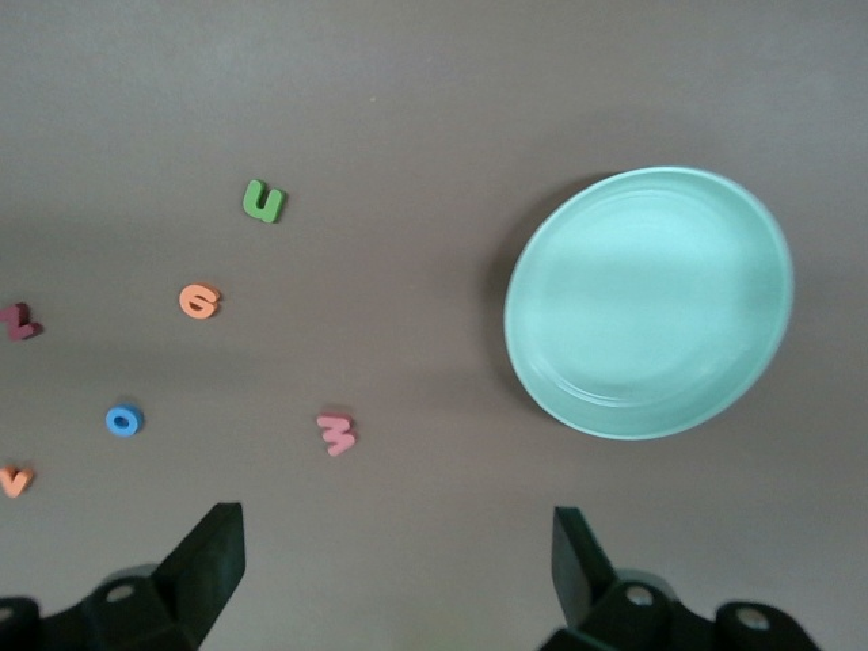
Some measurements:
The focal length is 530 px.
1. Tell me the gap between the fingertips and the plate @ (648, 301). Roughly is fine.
Approximately 11 in
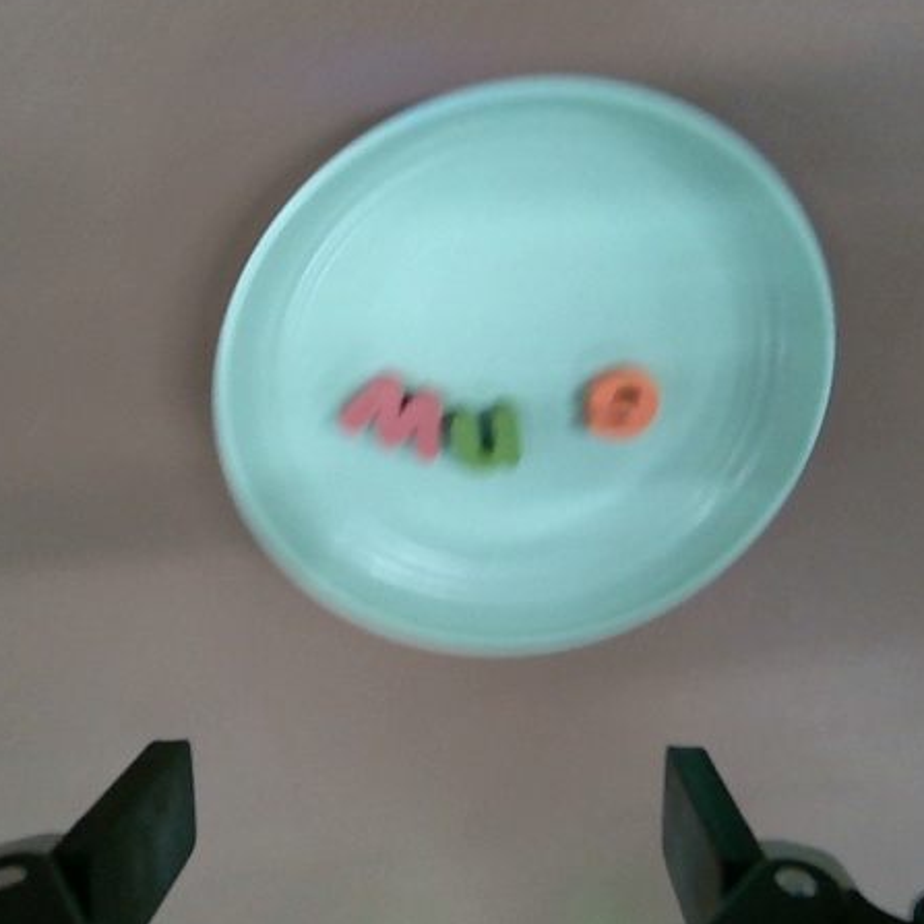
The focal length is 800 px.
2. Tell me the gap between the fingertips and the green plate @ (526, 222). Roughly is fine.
Approximately 6 in
